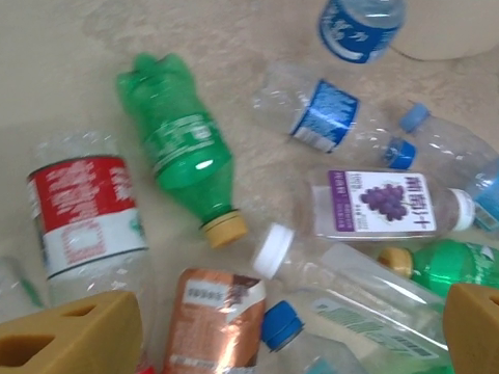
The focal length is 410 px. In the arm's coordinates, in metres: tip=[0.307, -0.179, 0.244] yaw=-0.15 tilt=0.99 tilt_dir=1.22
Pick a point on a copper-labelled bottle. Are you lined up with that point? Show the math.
Copper-labelled bottle: at (212, 336)
Spot straight below the gripper: (203, 348)
Gap right in the picture ≈ 0.005 m
Gap up in the picture ≈ 0.007 m
Picture right, in the arm's axes = (cos(yaw), sin(yaw)) = (cos(-0.15), sin(-0.15)) = (0.989, -0.149)
Picture up, in the arm's axes = (-sin(yaw), cos(yaw)) = (0.149, 0.989)
Move = gap right × picture right + gap up × picture up = 0.005 × (0.989, -0.149) + 0.007 × (0.149, 0.989) = (0.006, 0.006) m
New position = tip + move = (0.307, -0.179) + (0.006, 0.006) = (0.313, -0.173) m
Length of the move = √(0.006² + 0.006²) = 0.008 m
Lined up (within 0.02 m)? 0.008 < 0.02, so yes
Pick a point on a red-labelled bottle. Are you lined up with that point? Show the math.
Red-labelled bottle: at (82, 216)
Spot straight below the gripper: (203, 348)
Gap right in the picture ≈ -0.080 m
Gap up in the picture ≈ 0.070 m
Picture right, in the arm's axes = (cos(yaw), sin(yaw)) = (cos(-0.15), sin(-0.15)) = (0.989, -0.149)
Picture up, in the arm's axes = (-sin(yaw), cos(yaw)) = (0.149, 0.989)
Move = gap right × picture right + gap up × picture up = -0.080 × (0.989, -0.149) + 0.070 × (0.149, 0.989) = (-0.069, 0.081) m
New position = tip + move = (0.307, -0.179) + (-0.069, 0.081) = (0.238, -0.098) m
Length of the move = √((-0.069)² + 0.081²) = 0.106 m
Lined up (within 0.02 m)? 0.106 ≥ 0.02, so no
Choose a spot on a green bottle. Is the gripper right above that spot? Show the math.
Green bottle: at (181, 143)
Spot straight below the gripper: (203, 348)
Gap right in the picture ≈ -0.029 m
Gap up in the picture ≈ 0.130 m
Picture right, in the arm's axes = (cos(yaw), sin(yaw)) = (cos(-0.15), sin(-0.15)) = (0.989, -0.149)
Picture up, in the arm's axes = (-sin(yaw), cos(yaw)) = (0.149, 0.989)
Move = gap right × picture right + gap up × picture up = -0.029 × (0.989, -0.149) + 0.130 × (0.149, 0.989) = (-0.009, 0.133) m
New position = tip + move = (0.307, -0.179) + (-0.009, 0.133) = (0.298, -0.046) m
Length of the move = √((-0.009)² + 0.133²) = 0.133 m
Lined up (within 0.02 m)? 0.133 ≥ 0.02, so no
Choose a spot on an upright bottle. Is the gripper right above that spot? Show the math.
Upright bottle: at (364, 8)
Spot straight below the gripper: (203, 348)
Gap right in the picture ≈ 0.091 m
Gap up in the picture ≈ 0.234 m
Picture right, in the arm's axes = (cos(yaw), sin(yaw)) = (cos(-0.15), sin(-0.15)) = (0.989, -0.149)
Picture up, in the arm's axes = (-sin(yaw), cos(yaw)) = (0.149, 0.989)
Move = gap right × picture right + gap up × picture up = 0.091 × (0.989, -0.149) + 0.234 × (0.149, 0.989) = (0.125, 0.218) m
New position = tip + move = (0.307, -0.179) + (0.125, 0.218) = (0.432, 0.039) m
Length of the move = √(0.125² + 0.218²) = 0.251 m
Lined up (within 0.02 m)? 0.251 ≥ 0.02, so no
